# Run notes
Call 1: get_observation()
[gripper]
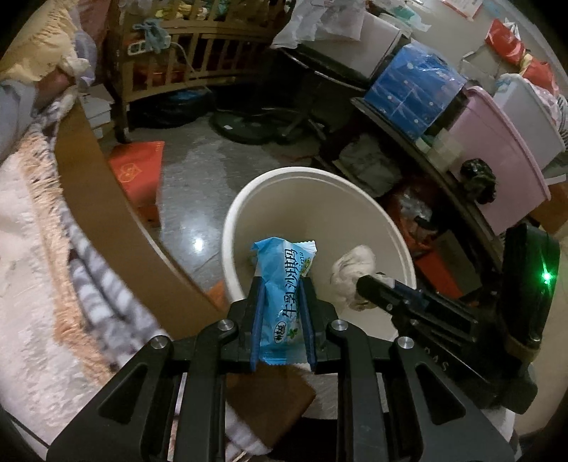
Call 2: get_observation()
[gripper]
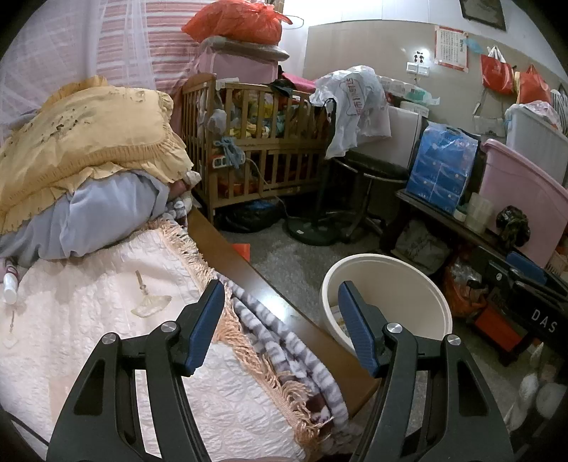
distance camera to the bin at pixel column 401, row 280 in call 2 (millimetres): 433
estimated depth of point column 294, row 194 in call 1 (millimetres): 318
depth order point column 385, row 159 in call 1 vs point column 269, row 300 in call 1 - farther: point column 385, row 159 in call 1
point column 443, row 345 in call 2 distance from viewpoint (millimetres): 60
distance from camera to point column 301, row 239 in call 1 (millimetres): 425
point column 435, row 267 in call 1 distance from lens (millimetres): 803
